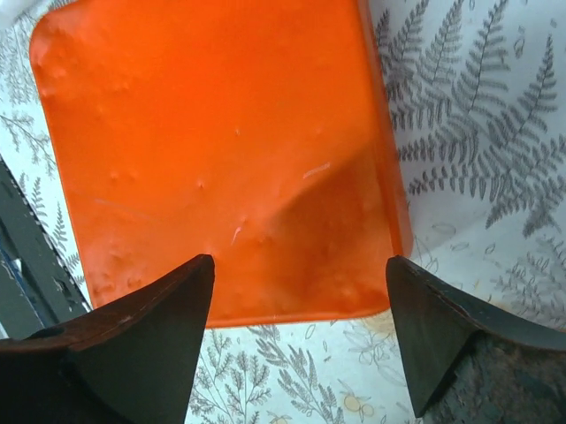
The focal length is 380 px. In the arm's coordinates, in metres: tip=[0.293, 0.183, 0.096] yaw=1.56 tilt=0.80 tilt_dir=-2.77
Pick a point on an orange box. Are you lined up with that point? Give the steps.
Orange box: at (216, 102)
Spot straight below the gripper: (324, 246)
Gap right in the image ≈ -0.054 m
Gap up in the image ≈ 0.068 m
Image right, in the arm's axes = (cos(yaw), sin(yaw)) = (cos(1.56), sin(1.56)) = (0.011, 1.000)
Image up, in the arm's axes = (-sin(yaw), cos(yaw)) = (-1.000, 0.011)
Move = gap right × image right + gap up × image up = -0.054 × (0.011, 1.000) + 0.068 × (-1.000, 0.011) = (-0.069, -0.053) m
Goal = tip + move = (0.293, 0.183) + (-0.069, -0.053) = (0.224, 0.130) m
Distance to move = √((-0.069)² + (-0.053)²) = 0.087 m
Lined up (within 0.02 m)? 0.087 ≥ 0.02, so no
